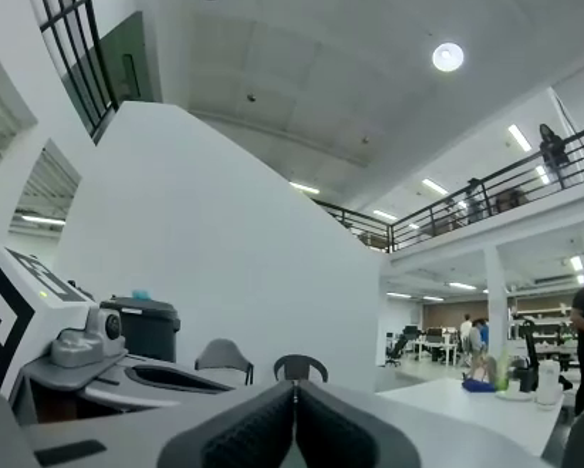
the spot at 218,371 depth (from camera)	183.6 cm
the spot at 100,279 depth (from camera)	180.2 cm
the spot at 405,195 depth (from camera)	688.1 cm
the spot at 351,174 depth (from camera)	744.9 cm
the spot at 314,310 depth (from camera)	245.5 cm
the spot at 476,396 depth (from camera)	62.1 cm
